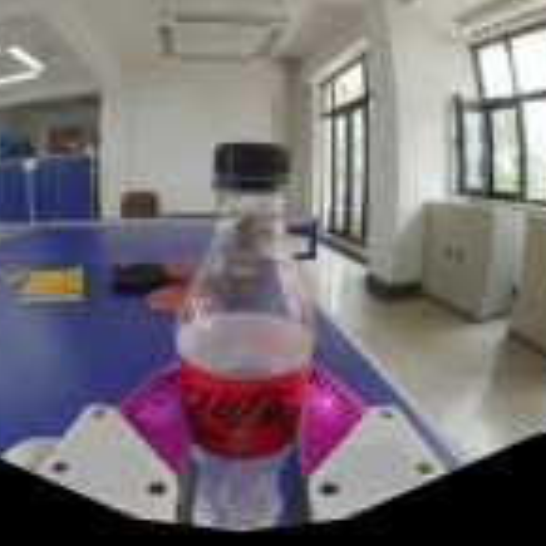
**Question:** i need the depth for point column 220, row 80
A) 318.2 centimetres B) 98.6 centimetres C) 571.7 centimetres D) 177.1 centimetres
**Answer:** C)

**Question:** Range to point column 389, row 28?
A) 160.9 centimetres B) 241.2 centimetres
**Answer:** B)

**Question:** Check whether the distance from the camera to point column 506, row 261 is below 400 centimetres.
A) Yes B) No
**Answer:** A)

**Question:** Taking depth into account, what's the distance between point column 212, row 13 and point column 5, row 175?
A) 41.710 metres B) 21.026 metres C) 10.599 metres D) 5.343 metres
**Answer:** D)

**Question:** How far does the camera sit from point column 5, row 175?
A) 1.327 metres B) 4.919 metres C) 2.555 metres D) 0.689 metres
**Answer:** B)

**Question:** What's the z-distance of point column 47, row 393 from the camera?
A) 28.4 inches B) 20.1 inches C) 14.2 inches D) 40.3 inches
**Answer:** C)

